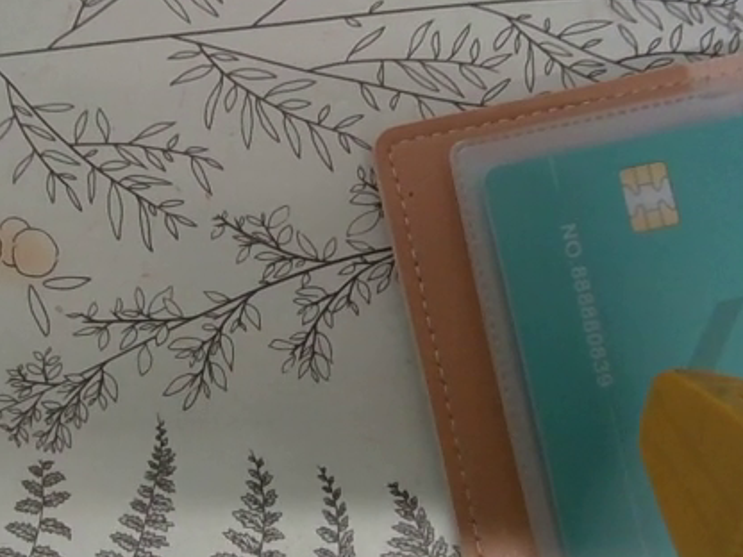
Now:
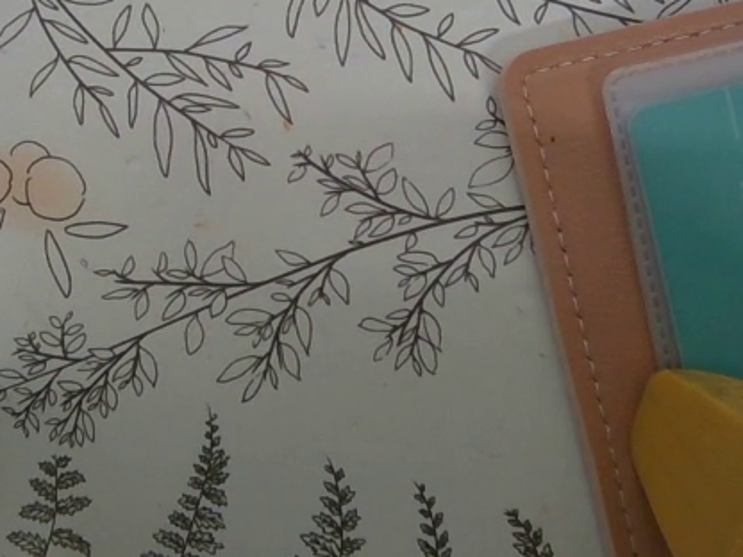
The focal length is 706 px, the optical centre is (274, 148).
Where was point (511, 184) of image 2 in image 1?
[379, 232]
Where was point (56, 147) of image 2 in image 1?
[34, 221]
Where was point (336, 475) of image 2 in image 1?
[257, 463]
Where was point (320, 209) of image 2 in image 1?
[236, 258]
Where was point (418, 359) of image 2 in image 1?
[315, 369]
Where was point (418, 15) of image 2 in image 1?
[303, 107]
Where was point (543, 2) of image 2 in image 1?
[396, 93]
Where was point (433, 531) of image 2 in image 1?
[333, 502]
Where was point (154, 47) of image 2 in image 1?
[106, 141]
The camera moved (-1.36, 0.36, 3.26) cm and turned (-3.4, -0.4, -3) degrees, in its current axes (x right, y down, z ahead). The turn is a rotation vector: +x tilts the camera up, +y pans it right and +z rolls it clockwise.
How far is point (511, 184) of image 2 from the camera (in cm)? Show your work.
Match in image 1: (379, 232)
Lens distortion: small
Corrected for the turn = (379, 232) rotated by (3.4, 0.4, 3) degrees = (380, 195)
Parallax in x = 380 - 511 = -131 px
Pixels from centre = 380 - 274 = 106 px
Depth = (focal length × move right - pixels from centre × move ahead) / parallax = (706 × (-1.36) - 106 × 3.26) / (-131) = (-960.16 - 345.56) / (-131) = -1305.72 / (-131) = 10.0 cm
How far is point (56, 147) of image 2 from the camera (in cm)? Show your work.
Match in image 1: (34, 221)
Lens distortion: small
Corrected for the turn = (34, 221) rotated by (3.4, 0.4, 3) degrees = (38, 166)
Parallax in y = 166 - 147 = 19 px
Pixels from centre = 166 - 148 = 18 px
Depth = (focal length × move down - pixels from centre × move ahead) / parallax = (706 × 0.36 - 18 × 3.26) / 19 = (254.16 - 58.68) / 19 = 195.48 / 19 = 10.3 cm
